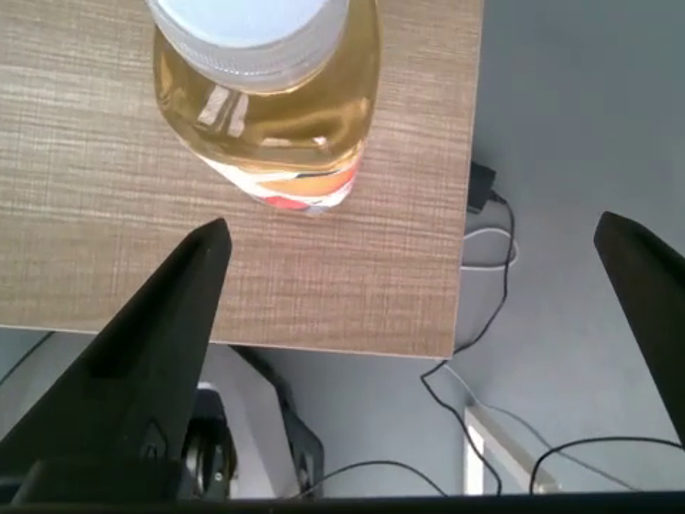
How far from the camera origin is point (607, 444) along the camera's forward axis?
1.059 metres

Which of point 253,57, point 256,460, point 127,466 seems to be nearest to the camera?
point 127,466

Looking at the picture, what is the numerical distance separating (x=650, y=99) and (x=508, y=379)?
723 mm

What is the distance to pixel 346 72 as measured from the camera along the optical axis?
0.113m

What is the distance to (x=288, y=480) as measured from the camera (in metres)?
0.780

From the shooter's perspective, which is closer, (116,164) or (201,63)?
(201,63)

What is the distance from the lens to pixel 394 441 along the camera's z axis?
1.027 metres

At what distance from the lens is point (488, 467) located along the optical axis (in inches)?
39.61

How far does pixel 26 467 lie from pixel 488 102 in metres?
1.088

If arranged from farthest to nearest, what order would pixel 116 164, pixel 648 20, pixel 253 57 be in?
1. pixel 648 20
2. pixel 116 164
3. pixel 253 57

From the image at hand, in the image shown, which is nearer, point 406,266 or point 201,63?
point 201,63

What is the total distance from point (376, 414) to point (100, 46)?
3.008ft

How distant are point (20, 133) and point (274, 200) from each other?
0.156 m

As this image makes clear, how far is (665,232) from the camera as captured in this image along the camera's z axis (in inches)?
40.72

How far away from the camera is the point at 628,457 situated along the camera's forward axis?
3.483 ft

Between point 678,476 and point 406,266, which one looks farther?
point 678,476

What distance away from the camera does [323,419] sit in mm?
1019

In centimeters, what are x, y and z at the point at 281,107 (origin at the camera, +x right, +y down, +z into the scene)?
(-1.4, -3.5, 11.0)

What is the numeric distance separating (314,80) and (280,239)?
0.166m

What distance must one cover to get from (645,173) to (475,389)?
0.632 metres

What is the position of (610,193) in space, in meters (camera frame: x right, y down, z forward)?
(0.612, -0.145, 1.020)

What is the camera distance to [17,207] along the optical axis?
0.858 ft

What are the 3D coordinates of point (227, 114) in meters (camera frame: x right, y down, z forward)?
(-0.027, -0.034, 0.114)
